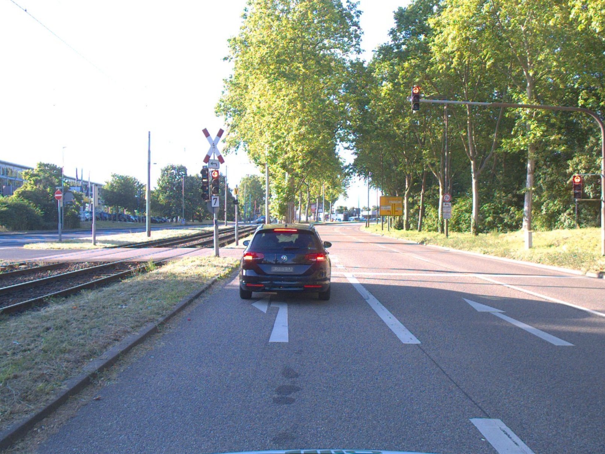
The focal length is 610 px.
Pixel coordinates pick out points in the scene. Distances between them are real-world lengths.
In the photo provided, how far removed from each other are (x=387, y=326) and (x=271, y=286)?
9.28ft

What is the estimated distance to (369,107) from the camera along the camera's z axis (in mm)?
56887

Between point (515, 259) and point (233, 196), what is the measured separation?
15644 mm

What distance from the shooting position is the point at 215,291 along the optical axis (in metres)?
13.2

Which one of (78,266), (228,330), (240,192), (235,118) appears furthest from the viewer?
(235,118)

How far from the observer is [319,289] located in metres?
11.3

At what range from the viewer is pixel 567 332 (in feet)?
28.9

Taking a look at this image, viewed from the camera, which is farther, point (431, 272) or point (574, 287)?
point (431, 272)

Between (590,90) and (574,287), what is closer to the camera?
(574,287)

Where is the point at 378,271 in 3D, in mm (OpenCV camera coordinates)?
(2358, 1304, 19002)

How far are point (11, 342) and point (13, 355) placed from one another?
82 cm

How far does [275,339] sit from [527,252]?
67.9 feet

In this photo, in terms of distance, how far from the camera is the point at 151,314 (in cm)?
907

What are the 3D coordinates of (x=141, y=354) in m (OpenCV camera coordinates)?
(-1.82, 1.38, 6.92)

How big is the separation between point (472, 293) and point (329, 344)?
678 centimetres

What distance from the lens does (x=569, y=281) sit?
16.5m

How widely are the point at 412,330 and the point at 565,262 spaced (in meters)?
14.5

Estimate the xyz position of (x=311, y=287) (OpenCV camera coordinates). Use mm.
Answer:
(163, 1059, 11176)

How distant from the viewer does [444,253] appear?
31.0 m

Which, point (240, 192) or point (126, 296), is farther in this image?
point (240, 192)

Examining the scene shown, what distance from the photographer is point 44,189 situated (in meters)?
77.7

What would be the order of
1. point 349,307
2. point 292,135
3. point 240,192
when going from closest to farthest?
point 349,307, point 240,192, point 292,135

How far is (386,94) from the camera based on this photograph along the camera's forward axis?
53031mm
